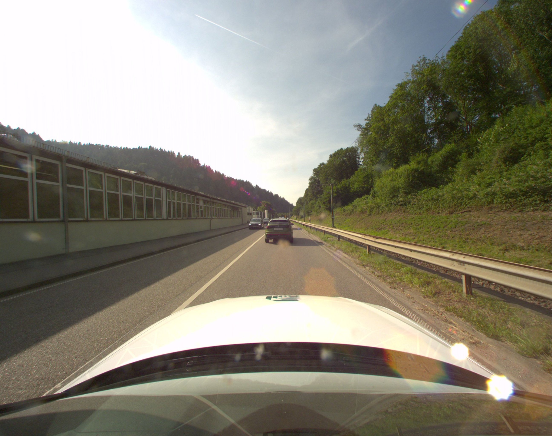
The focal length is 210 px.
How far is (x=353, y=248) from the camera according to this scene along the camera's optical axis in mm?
8527

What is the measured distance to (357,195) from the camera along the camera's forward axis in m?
58.5

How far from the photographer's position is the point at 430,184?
25.8 metres

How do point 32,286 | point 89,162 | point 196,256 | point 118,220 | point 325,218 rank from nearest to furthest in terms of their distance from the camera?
point 32,286, point 196,256, point 89,162, point 118,220, point 325,218

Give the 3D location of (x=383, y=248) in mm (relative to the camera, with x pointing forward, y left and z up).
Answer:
(5951, -2985, -894)

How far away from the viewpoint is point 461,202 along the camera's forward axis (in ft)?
54.9

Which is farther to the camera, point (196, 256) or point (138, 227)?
point (138, 227)

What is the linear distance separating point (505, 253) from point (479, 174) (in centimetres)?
1317

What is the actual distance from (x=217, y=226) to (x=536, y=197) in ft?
94.1

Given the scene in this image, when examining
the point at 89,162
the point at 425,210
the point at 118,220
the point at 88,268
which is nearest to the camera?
the point at 88,268

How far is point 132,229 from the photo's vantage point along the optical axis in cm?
1247

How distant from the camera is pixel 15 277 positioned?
5166 millimetres

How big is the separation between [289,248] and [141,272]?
20.2ft

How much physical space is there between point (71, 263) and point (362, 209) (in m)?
37.6

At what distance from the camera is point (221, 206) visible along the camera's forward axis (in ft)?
100

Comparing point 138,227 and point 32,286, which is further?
point 138,227

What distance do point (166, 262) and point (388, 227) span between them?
70.1 ft

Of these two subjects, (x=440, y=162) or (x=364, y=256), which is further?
(x=440, y=162)

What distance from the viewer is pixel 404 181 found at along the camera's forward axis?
25.0 meters

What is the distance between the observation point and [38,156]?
25.4ft

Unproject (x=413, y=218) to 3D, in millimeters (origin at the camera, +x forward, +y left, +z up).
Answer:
(20376, -13147, -190)

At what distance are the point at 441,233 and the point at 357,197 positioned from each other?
1780 inches

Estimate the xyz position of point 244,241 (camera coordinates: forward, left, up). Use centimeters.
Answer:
(1355, 231, -162)
